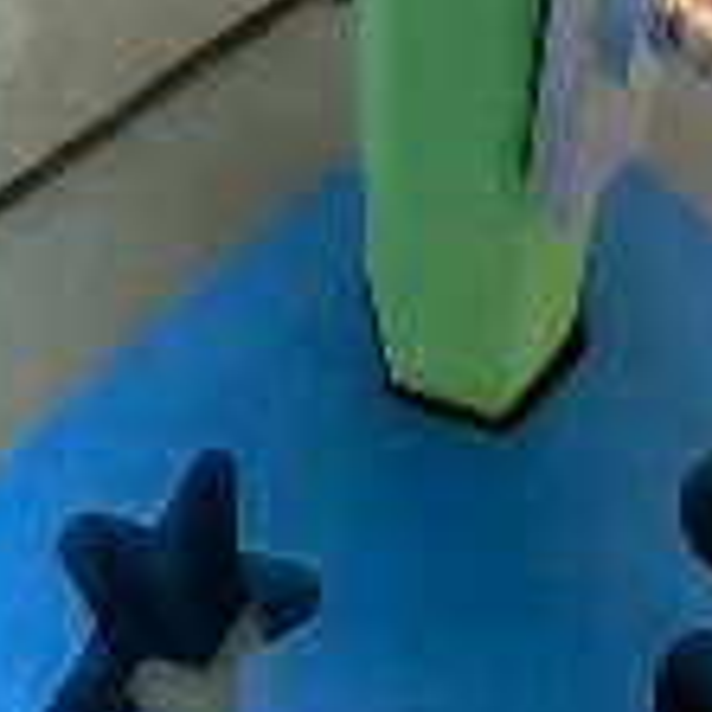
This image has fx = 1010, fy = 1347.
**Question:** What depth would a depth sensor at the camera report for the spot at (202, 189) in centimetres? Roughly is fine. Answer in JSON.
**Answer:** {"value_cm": 28}

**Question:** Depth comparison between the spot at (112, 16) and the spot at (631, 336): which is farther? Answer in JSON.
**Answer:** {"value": "spot at (112, 16)"}

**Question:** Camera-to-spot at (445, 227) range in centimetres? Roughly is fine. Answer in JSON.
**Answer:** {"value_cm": 15}

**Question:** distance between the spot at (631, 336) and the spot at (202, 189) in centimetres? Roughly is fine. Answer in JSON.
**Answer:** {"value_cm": 13}

